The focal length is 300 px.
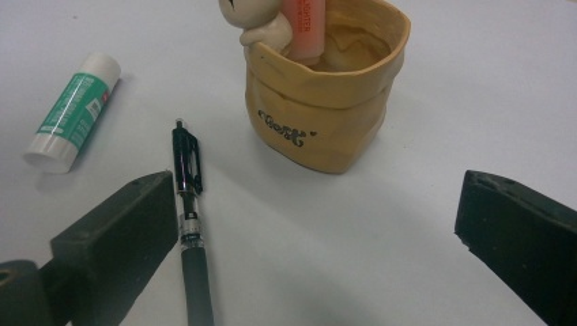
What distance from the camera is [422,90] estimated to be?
0.215 meters

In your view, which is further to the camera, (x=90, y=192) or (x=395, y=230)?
(x=90, y=192)

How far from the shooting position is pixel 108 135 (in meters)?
0.209

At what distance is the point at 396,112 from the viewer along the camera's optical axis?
0.670ft

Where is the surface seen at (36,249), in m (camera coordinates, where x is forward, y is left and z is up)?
(0.163, 0.140, -0.049)

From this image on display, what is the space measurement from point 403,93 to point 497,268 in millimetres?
163

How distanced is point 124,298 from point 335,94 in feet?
0.330

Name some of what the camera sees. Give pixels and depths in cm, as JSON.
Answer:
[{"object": "pot", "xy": [327, 102], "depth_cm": 12.9}, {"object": "black pen", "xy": [188, 224], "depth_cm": 15.5}]

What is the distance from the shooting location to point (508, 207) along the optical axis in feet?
0.226

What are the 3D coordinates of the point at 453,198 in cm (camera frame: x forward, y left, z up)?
(16.5, -9.3, -2.1)

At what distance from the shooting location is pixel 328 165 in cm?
16.8

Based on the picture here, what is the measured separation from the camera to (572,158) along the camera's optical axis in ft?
0.573

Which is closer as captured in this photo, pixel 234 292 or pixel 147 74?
pixel 234 292

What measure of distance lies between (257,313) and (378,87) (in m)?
0.117

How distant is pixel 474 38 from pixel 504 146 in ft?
0.377

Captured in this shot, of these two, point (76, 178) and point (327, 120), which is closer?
point (327, 120)

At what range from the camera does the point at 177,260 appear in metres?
0.155

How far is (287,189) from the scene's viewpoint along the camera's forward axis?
0.175 metres
